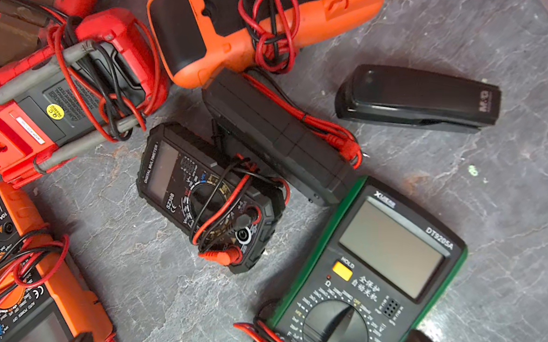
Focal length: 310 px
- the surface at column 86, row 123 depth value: 9.4 inches
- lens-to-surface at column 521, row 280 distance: 9.8 inches
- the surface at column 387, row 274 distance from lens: 9.0 inches
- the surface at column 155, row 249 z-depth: 10.9 inches
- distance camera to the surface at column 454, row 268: 8.9 inches
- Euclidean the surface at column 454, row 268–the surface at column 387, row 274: 1.7 inches
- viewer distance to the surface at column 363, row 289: 8.9 inches
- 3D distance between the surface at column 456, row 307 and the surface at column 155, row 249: 9.7 inches
